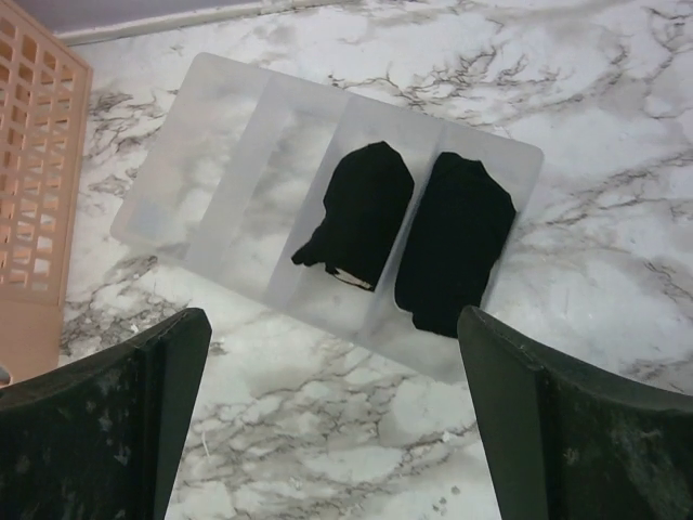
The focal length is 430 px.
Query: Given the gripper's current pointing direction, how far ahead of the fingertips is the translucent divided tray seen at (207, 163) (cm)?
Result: Still 24.5 cm.
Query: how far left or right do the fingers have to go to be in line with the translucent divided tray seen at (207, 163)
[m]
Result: Maybe 0.126 m to the left.
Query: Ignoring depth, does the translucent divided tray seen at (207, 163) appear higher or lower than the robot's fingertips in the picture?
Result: In the picture, the translucent divided tray seen at (207, 163) appears higher than the robot's fingertips.
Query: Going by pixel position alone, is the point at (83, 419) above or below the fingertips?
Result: In the picture, the point at (83, 419) is below the fingertips.
